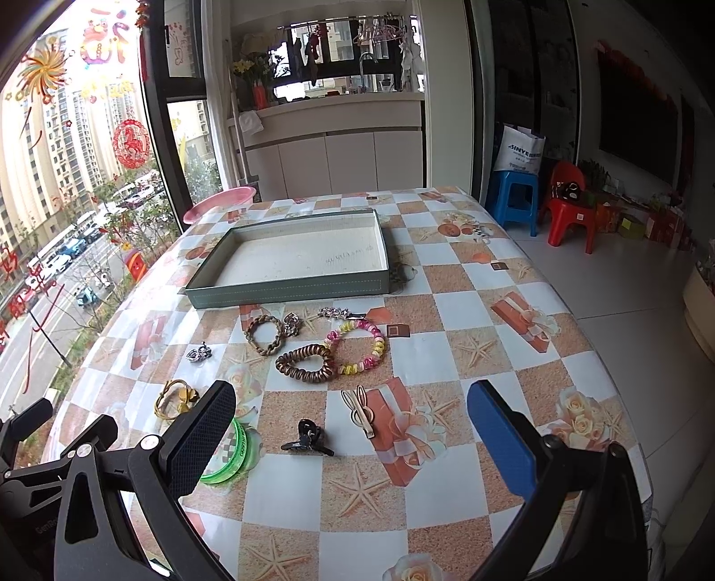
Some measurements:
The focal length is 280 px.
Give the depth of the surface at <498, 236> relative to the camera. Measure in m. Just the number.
0.440
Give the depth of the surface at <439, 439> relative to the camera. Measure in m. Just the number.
0.203
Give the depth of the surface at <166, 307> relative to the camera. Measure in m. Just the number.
0.376
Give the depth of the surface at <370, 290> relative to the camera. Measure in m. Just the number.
0.351
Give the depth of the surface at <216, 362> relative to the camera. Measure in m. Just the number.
0.292
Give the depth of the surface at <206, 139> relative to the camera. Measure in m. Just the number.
1.360
